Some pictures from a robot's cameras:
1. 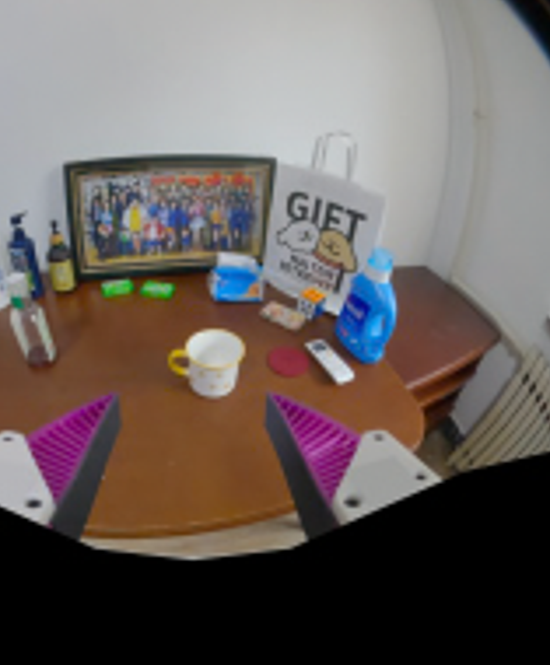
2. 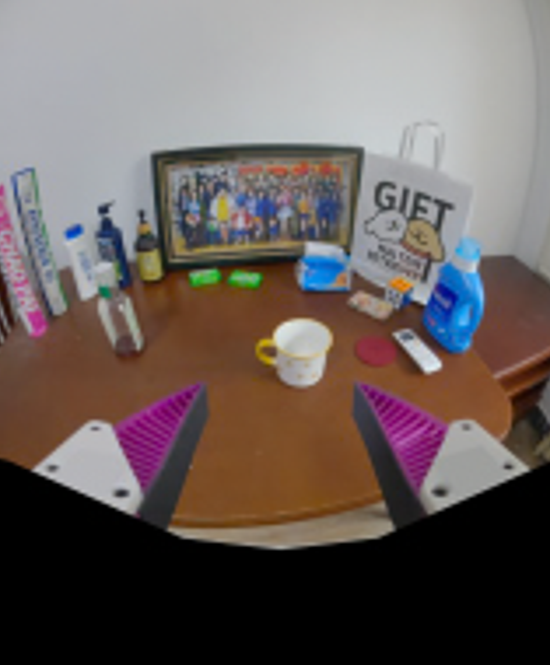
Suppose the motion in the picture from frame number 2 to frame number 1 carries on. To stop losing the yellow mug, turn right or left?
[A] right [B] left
B
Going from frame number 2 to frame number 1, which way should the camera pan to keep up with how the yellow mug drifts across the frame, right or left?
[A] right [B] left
B
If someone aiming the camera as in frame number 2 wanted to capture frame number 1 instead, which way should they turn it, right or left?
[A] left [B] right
B
